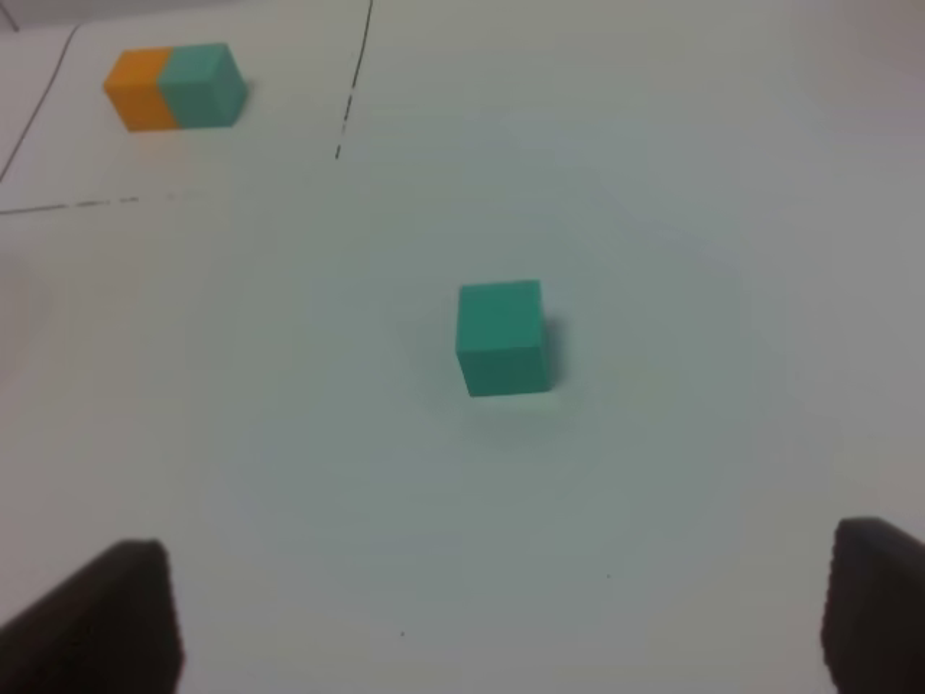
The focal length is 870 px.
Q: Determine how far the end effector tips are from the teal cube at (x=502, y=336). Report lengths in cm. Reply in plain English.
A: Distance from the fingertips to the teal cube at (x=502, y=336): 28.6 centimeters.
